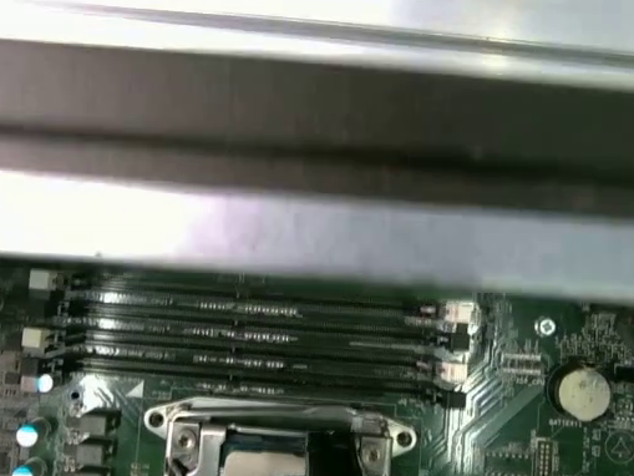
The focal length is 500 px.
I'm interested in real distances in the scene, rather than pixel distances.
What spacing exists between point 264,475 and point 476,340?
0.095 meters

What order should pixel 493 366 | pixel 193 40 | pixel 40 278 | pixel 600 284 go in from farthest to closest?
1. pixel 193 40
2. pixel 493 366
3. pixel 40 278
4. pixel 600 284

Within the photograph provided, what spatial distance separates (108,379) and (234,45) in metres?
0.149

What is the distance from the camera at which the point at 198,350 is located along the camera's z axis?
0.605 feet

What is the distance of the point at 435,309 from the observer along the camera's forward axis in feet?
0.604

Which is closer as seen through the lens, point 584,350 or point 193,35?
point 584,350

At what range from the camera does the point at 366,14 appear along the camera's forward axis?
0.731ft

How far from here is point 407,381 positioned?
0.186 m

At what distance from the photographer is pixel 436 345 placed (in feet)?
0.598

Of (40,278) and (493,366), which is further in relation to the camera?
(493,366)

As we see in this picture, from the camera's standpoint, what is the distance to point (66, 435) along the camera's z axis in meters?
0.180

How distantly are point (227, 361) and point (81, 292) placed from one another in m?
0.061

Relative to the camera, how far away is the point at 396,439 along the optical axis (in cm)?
18.6

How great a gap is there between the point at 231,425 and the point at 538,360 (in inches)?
4.78

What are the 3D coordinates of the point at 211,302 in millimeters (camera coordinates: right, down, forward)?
(-40, 25, 187)

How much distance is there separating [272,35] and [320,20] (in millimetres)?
23

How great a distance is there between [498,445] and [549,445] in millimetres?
20

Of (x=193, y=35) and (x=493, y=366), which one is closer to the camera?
(x=493, y=366)

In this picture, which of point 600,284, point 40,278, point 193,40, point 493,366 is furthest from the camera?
point 193,40

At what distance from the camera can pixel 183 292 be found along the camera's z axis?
0.187 metres

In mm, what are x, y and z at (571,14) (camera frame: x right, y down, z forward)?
(114, -100, 227)

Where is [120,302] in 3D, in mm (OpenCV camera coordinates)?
(-75, 24, 185)

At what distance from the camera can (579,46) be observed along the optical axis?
22.6cm
